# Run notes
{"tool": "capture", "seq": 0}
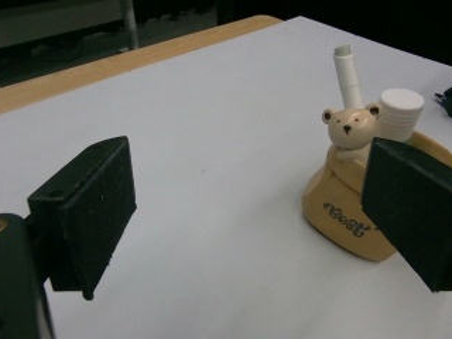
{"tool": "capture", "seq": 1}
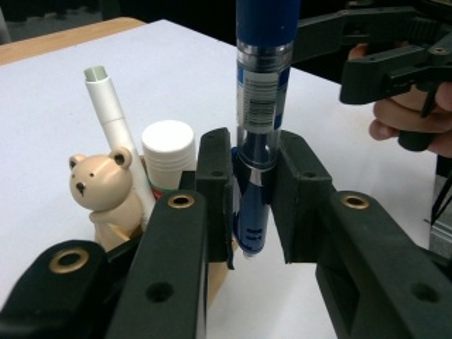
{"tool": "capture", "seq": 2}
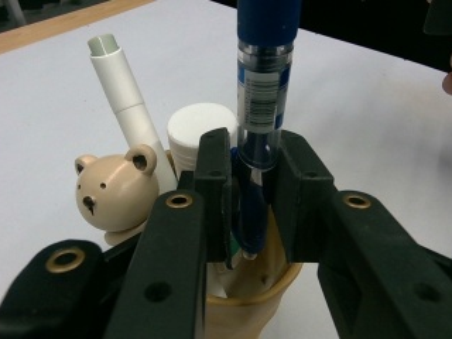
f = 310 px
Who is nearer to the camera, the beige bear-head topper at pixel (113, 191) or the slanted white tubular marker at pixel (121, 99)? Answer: the beige bear-head topper
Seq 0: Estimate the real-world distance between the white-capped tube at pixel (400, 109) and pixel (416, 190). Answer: 0.122m
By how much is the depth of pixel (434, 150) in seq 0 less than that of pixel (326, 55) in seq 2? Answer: 0.182m
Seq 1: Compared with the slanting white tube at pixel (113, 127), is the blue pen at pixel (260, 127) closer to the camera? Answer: yes
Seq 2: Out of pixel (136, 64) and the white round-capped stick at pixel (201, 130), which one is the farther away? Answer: pixel (136, 64)
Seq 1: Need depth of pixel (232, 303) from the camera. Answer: 0.199m
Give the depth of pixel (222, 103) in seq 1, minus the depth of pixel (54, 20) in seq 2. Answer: -0.072m
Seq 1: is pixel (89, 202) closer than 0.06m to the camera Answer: no
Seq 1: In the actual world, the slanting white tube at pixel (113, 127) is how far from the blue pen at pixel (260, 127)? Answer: 0.108m
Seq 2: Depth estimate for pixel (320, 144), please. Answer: 0.269m
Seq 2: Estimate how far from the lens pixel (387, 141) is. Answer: 0.276m
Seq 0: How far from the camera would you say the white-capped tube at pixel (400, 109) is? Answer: 0.185m
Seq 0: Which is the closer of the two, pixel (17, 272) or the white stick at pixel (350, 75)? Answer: pixel (17, 272)
